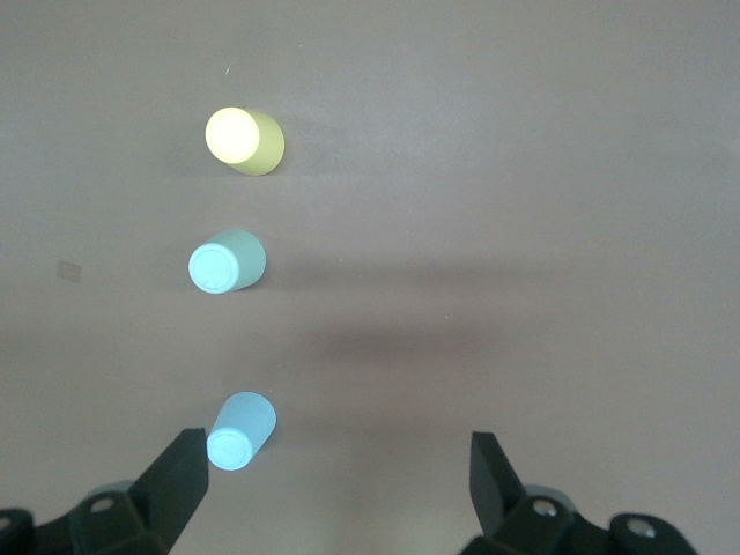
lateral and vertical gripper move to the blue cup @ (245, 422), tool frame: 0.141 meters to the left, 0.158 meters down
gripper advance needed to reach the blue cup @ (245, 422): 0.366 meters
